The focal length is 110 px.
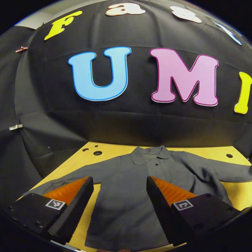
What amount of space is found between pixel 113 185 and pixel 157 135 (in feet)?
1.26

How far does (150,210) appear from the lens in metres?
0.25

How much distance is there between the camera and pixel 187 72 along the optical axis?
39.4cm

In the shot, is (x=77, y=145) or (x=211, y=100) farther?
(x=77, y=145)

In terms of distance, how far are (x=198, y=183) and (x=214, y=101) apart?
433 mm

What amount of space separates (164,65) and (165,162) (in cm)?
51.7

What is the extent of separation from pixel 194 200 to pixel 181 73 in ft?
1.69

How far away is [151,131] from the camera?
0.61 meters

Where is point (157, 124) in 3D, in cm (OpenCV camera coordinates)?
(16.9, -1.0, 58.0)

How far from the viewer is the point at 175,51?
0.36m

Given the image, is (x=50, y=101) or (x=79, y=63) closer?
(x=79, y=63)

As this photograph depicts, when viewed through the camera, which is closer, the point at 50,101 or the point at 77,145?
the point at 50,101

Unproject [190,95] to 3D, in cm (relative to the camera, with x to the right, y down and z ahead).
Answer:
(30.2, -16.5, 44.6)

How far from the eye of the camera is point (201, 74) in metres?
0.38

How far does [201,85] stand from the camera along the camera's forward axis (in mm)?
403

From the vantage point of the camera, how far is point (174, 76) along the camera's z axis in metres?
0.42

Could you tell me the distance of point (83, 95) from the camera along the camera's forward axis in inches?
21.81

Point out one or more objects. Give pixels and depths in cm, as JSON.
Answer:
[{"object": "grey shirt", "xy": [124, 189], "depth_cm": 35.5}]
